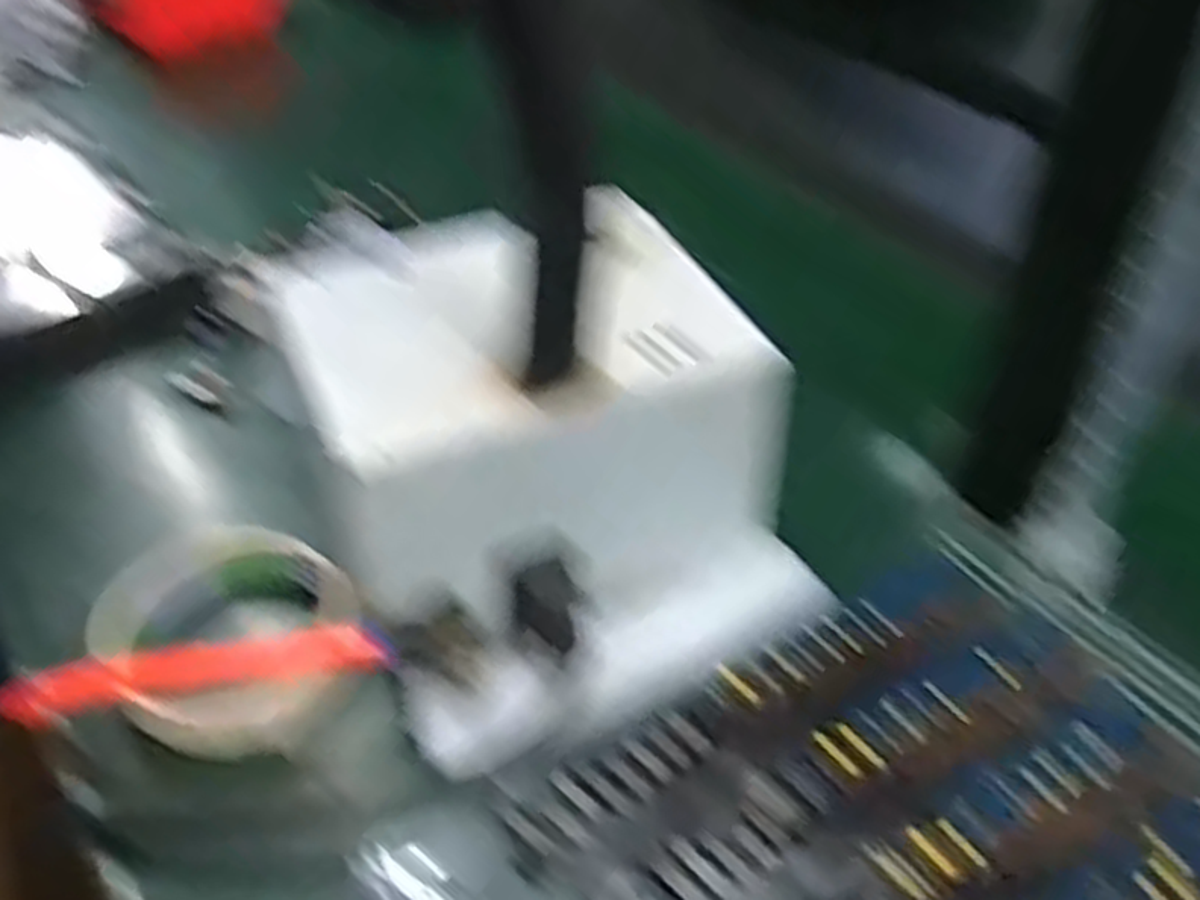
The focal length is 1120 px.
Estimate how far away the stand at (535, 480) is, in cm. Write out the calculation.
Edge pixels: (343, 212), (506, 763)
Actual span ≈ 21.0 cm
Span in the image = √((506 - 343)² + (763 - 212)²) = 575 px
Distance from the camera = focal length × actual span / span in the image = 1120 × 21.0 / 575 = 40.9 cm
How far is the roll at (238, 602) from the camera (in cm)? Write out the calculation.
Edge pixels: (87, 617), (360, 617)
Actual span ≈ 10.0 cm
Span in the image = 360 - 87 = 273 px
Distance from the camera = focal length × actual span / span in the image = 1120 × 10.0 / 273 = 41.0 cm
